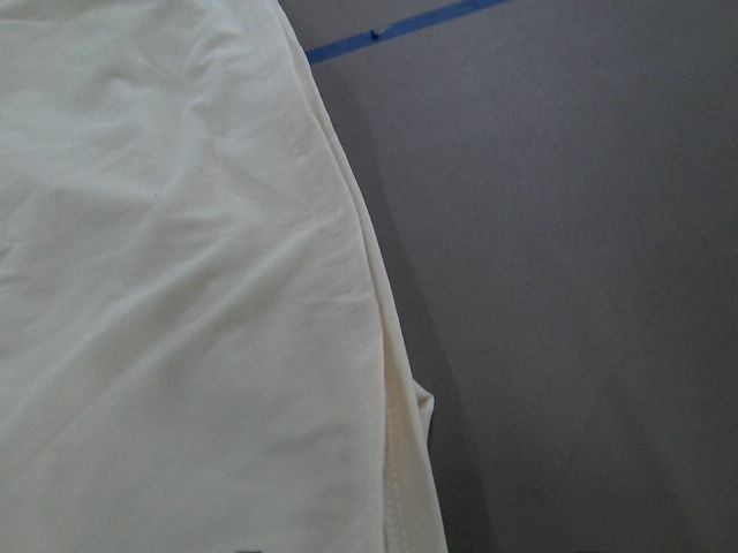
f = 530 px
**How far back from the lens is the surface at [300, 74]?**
29.2 centimeters.

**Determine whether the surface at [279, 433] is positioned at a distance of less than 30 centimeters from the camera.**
Yes.

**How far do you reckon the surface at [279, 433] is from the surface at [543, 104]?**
20.0 centimeters.

